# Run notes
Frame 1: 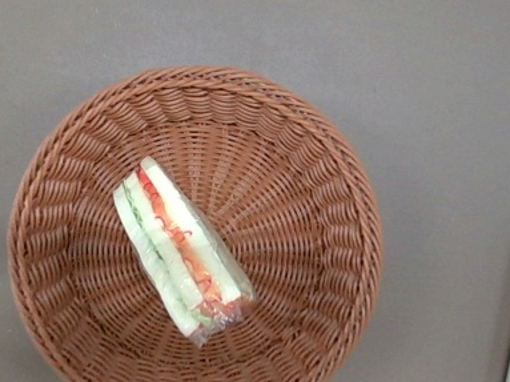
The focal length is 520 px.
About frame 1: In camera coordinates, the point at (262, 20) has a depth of 45 cm.
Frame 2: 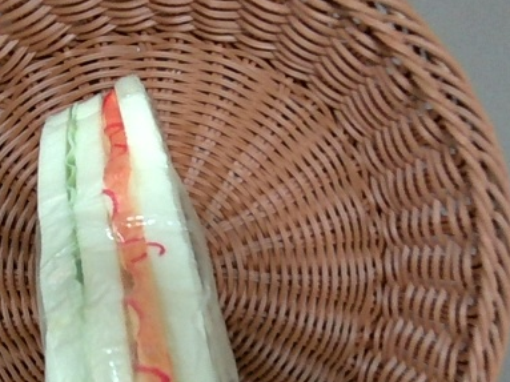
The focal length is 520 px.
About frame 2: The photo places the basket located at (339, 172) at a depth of 25 cm.
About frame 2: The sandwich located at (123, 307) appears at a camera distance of 14 cm.
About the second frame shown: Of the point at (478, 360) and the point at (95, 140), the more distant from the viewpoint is the point at (478, 360).
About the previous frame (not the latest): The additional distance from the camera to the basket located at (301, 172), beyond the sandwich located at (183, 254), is 10 cm.
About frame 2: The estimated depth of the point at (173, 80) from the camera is 24 cm.
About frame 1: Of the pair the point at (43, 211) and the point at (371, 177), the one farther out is the point at (371, 177).
